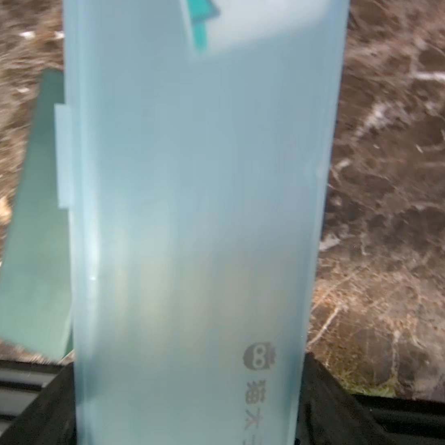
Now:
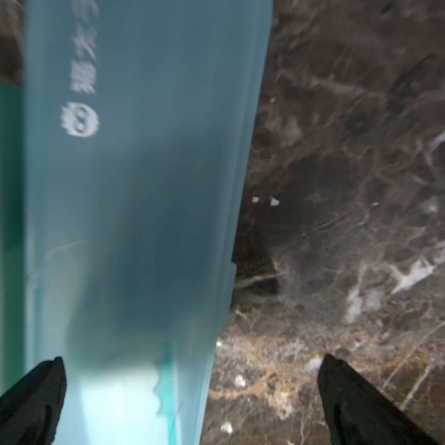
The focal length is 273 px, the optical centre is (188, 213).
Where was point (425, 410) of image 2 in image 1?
[335, 341]
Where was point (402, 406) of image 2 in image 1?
[319, 333]
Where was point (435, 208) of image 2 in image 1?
[340, 202]
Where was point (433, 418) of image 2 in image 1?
[340, 348]
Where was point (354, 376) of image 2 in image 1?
on the gripper
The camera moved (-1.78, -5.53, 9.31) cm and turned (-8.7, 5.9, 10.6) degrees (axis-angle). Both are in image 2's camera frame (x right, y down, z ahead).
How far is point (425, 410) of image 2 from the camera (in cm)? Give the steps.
Same point in image 1: (335, 341)
Lens distortion: small, but non-square pixels can throw off triangulation
Depth by eye: about 13.7 cm
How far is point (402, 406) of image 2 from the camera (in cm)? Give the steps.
Same point in image 1: (319, 333)
Lens distortion: small, but non-square pixels can throw off triangulation
Depth by eye: about 13.6 cm
